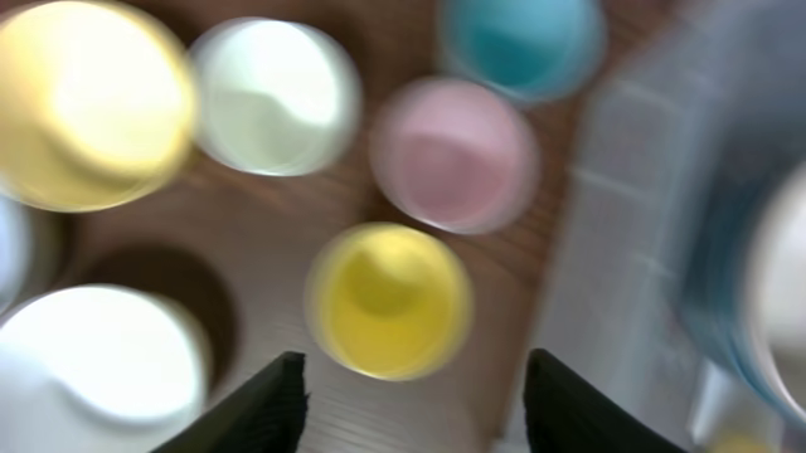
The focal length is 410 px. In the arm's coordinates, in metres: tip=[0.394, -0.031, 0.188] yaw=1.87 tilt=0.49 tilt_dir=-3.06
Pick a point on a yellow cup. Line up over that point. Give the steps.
Yellow cup: pixel (391, 303)
Where the gripper would land: (374, 289)
Error right in the picture ≈ 0.010 m
Error up in the picture ≈ -0.008 m
Picture right, in the arm's axes = (cos(yaw), sin(yaw)) = (cos(1.87), sin(1.87)) = (-0.295, 0.956)
Picture up, in the arm's axes = (-sin(yaw), cos(yaw)) = (-0.956, -0.295)
Move = error right × picture right + error up × picture up = 0.010 × (-0.295, 0.956) + (-0.008) × (-0.956, -0.295) = (0.005, 0.012) m
Goal = tip + move = (0.394, -0.031) + (0.005, 0.012) = (0.399, -0.019) m
Distance to move = √(0.005² + 0.012²) = 0.013 m
Lined up to begin with (within 0.02 m)? 0.013 < 0.02, so yes
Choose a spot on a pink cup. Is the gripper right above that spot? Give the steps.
Pink cup: pixel (455, 146)
Where the gripper would land: (374, 289)
Error right in the picture ≈ 0.042 m
Error up in the picture ≈ 0.082 m
Picture right, in the arm's axes = (cos(yaw), sin(yaw)) = (cos(1.87), sin(1.87)) = (-0.295, 0.956)
Picture up, in the arm's axes = (-sin(yaw), cos(yaw)) = (-0.956, -0.295)
Move = error right × picture right + error up × picture up = 0.042 × (-0.295, 0.956) + 0.082 × (-0.956, -0.295) = (-0.091, 0.016) m
Goal = tip + move = (0.394, -0.031) + (-0.091, 0.016) = (0.303, -0.015) m
Distance to move = √((-0.091)² + 0.016²) = 0.092 m
Lined up (within 0.02 m)? 0.092 ≥ 0.02, so no
